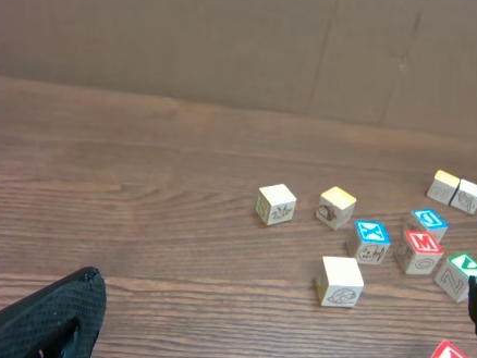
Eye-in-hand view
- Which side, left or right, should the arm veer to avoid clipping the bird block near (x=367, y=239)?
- Left.
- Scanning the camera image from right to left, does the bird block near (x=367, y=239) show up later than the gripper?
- No.
